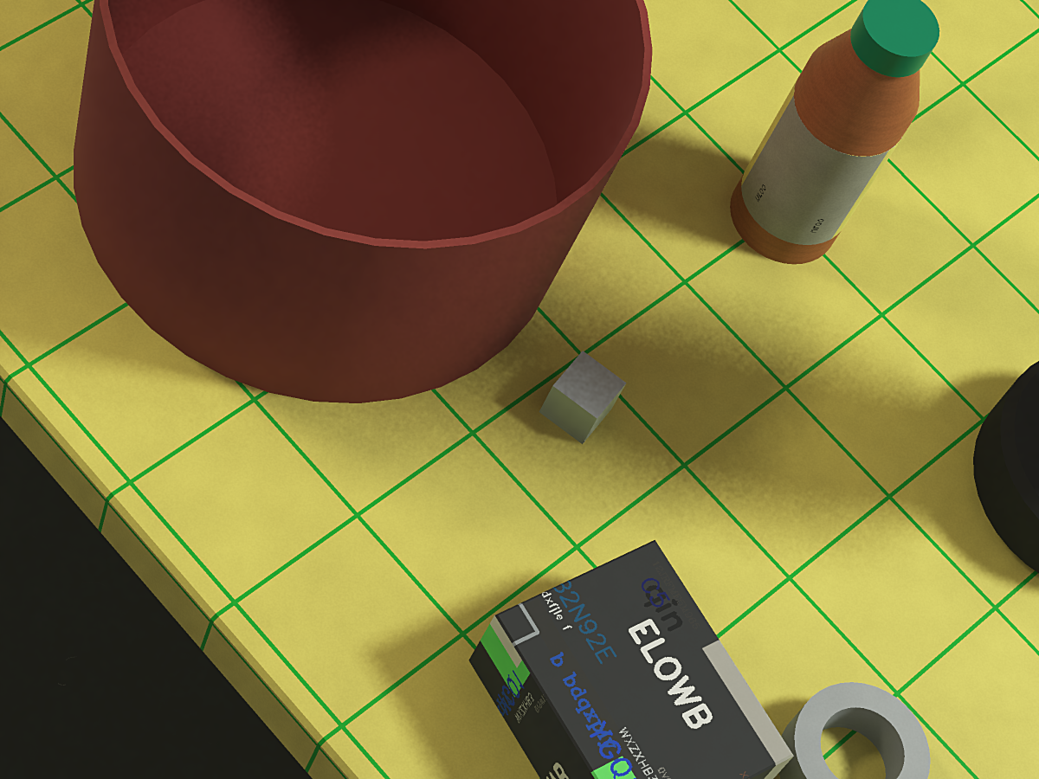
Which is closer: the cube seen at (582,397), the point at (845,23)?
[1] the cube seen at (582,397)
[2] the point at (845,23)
[1] the cube seen at (582,397)
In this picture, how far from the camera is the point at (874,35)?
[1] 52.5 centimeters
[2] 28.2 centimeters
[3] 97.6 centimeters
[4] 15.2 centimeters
[3] 97.6 centimeters
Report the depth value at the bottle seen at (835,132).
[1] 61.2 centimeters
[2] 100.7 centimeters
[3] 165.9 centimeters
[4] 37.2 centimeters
[2] 100.7 centimeters
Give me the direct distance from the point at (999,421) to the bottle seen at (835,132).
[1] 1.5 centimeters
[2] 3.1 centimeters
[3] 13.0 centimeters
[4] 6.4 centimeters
[3] 13.0 centimeters
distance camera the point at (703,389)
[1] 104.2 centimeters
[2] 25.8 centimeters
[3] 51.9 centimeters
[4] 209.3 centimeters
[1] 104.2 centimeters
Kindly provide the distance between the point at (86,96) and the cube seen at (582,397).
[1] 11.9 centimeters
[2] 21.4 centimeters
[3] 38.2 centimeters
[2] 21.4 centimeters
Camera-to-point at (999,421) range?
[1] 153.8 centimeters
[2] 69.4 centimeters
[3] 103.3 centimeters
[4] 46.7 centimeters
[3] 103.3 centimeters
